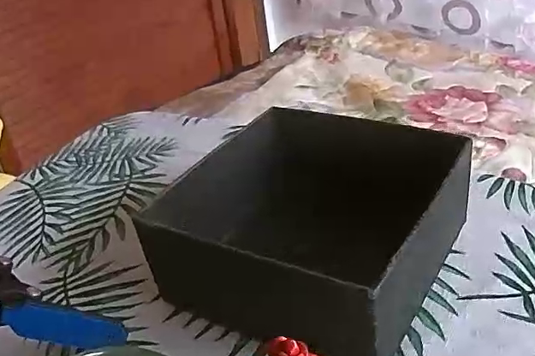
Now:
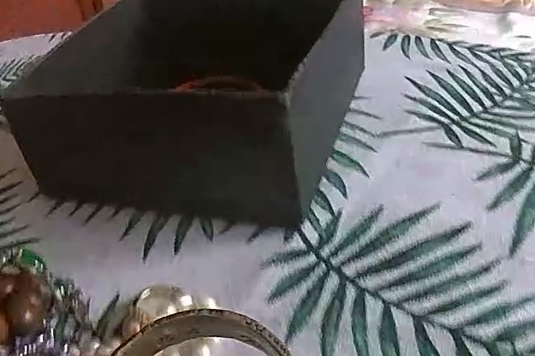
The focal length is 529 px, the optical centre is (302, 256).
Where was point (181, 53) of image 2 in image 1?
[302, 178]
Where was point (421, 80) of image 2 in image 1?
[515, 237]
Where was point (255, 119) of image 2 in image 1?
[347, 303]
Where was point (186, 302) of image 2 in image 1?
out of view
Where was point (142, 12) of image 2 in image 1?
[269, 135]
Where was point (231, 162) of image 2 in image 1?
[325, 326]
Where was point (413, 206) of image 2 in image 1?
out of view
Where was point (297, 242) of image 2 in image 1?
out of view
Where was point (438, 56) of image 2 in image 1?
out of view
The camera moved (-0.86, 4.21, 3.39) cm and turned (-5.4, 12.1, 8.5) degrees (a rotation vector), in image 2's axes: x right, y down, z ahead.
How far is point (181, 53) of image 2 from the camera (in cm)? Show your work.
Same point in image 1: (302, 178)
Lens distortion: too large to triangulate
Estimated depth ≈ 27.9 cm
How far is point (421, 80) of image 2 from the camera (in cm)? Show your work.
Same point in image 1: (515, 237)
Lens distortion: too large to triangulate
Estimated depth ≈ 26.6 cm
